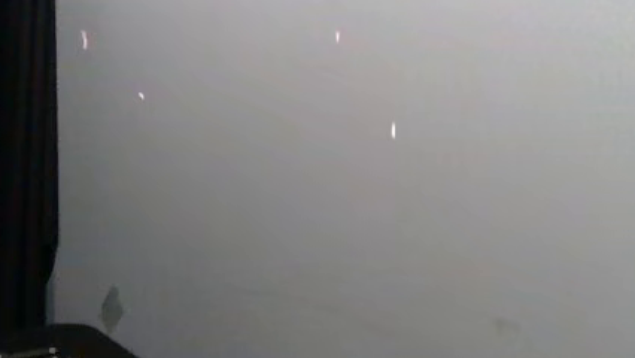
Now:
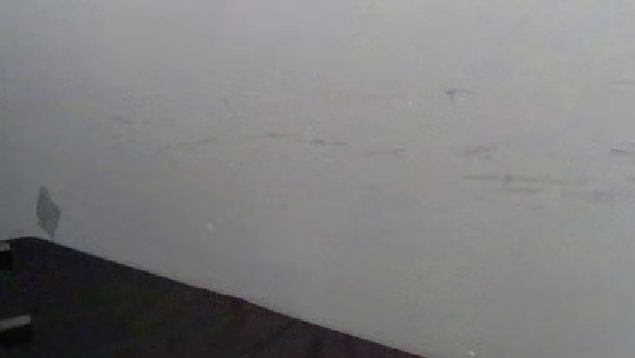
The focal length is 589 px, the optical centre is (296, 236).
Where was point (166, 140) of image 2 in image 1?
[238, 284]
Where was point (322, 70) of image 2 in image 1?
[391, 270]
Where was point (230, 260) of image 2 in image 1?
out of view
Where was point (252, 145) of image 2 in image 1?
[314, 312]
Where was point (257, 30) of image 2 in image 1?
[341, 220]
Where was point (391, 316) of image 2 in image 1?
out of view
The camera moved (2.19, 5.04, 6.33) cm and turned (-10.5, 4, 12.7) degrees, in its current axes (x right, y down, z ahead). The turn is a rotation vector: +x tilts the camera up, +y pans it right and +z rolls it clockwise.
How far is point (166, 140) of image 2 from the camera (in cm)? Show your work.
Match in image 1: (238, 284)
Lens distortion: small
With the camera's turn undone = (238, 284) rotated by (10.5, -4, -12.7) degrees = (196, 193)
Parallax in y = 193 - 140 = 53 px
Pixels from centre = 193 - 236 = -43 px
Depth = (focal length · move down - pixels from centre · move ahead) / parallax = (589 · 5.04 - (-43) · 6.33) / 53 = (2968.56 - (-272.19)) / 53 = 3240.75 / 53 = 61.1 cm
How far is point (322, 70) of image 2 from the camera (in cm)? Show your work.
Match in image 1: (391, 270)
Lens distortion: small
With the camera's turn undone = (391, 270) rotated by (10.5, -4, -12.7) degrees = (343, 145)
Parallax in y = 145 - 70 = 75 px
Pixels from centre = 145 - 236 = -91 px
Depth = (focal length · move down - pixels from centre · move ahead) / parallax = (589 · 5.04 - (-91) · 6.33) / 75 = (2968.56 - (-576.03)) / 75 = 3544.59 / 75 = 47.3 cm
